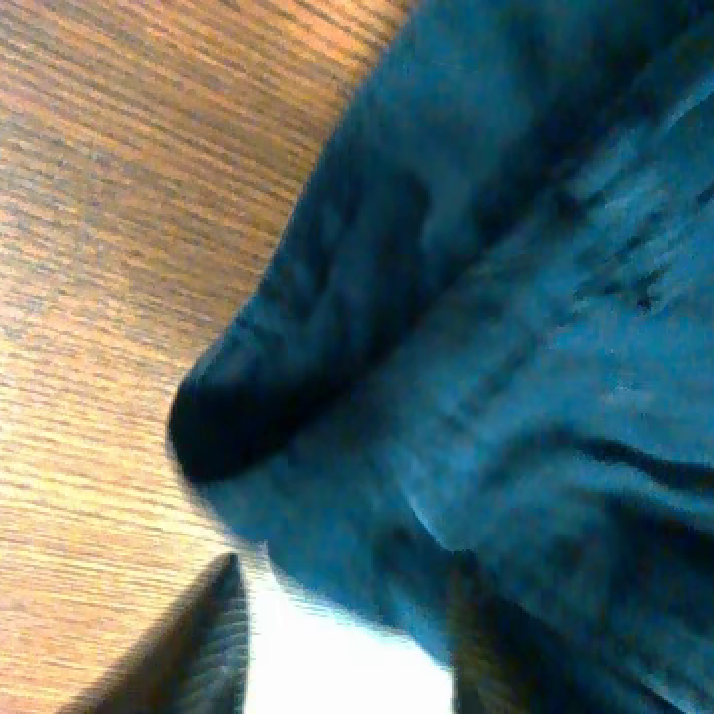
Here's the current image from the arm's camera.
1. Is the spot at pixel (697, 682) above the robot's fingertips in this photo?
no
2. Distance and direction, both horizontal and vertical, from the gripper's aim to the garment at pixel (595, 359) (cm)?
right 5 cm; up 1 cm
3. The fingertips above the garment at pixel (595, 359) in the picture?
no
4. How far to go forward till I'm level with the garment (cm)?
5 cm
